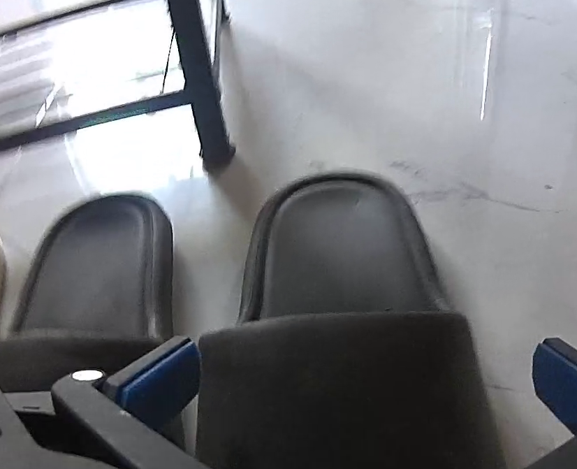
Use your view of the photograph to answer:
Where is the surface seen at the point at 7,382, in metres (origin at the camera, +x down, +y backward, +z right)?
(0.052, -0.161, -0.101)

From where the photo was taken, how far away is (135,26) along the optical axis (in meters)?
0.60

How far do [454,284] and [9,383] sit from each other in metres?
0.22

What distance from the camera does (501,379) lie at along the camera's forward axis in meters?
0.22

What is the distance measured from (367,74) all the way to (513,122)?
13.9cm

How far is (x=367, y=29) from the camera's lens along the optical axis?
1.704 feet

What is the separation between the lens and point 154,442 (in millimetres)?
71

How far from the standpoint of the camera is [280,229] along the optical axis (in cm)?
28.7

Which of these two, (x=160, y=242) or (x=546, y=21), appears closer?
(x=160, y=242)

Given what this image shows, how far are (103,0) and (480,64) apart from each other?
44.1cm

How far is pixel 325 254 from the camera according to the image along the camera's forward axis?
0.875ft

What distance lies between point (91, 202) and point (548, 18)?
0.52 metres

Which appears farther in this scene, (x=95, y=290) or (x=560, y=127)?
(x=560, y=127)

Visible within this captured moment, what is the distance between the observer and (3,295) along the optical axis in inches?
11.65

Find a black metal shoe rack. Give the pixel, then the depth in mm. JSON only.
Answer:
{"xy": [198, 43], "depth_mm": 306}

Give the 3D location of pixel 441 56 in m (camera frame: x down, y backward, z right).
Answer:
(-0.170, -0.458, 0.141)

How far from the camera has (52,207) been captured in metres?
0.36

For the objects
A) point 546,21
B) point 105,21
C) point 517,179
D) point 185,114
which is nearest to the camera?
point 517,179
